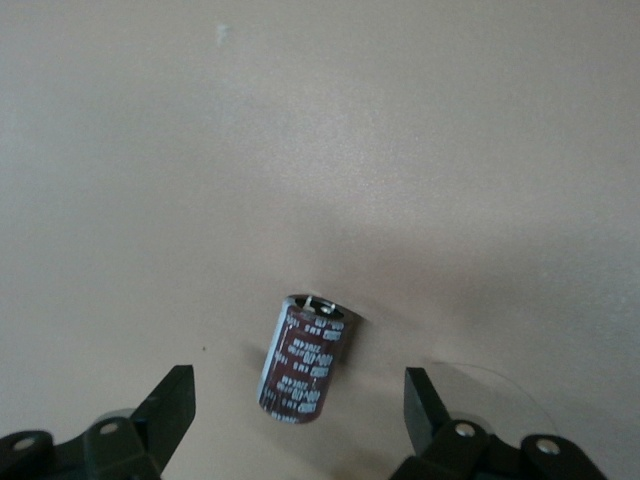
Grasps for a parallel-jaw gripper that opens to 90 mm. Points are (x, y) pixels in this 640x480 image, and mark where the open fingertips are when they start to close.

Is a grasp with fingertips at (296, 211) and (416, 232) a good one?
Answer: No

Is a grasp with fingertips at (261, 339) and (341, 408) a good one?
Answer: Yes

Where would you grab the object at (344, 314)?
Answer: [[259, 330], [364, 373]]

